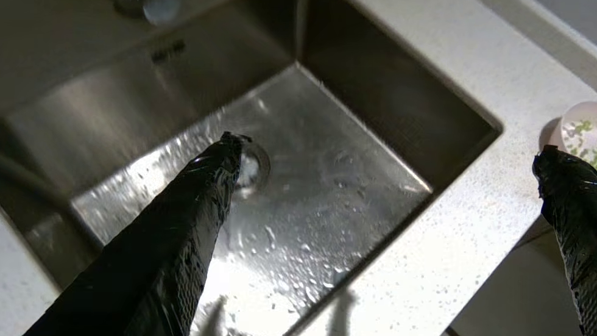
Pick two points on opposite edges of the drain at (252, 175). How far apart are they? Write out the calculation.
Real span ≈ 9.0 cm
Edges: (249, 195), (258, 145)
Apparent span = √((258 − 249)² + (195 − 145)²) = 51 px
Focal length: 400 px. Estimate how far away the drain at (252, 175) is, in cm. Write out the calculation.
Distance from the camera = focal length × real span ÷ apparent span = 400 × 9.0 ÷ 51 = 70.6 cm
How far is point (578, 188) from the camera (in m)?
0.108
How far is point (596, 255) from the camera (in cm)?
9.4
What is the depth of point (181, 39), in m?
0.539
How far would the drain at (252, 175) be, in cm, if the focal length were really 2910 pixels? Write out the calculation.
Distance from the camera = focal length × real span ÷ apparent span = 2910 × 9.0 ÷ 51 = 513.5 cm
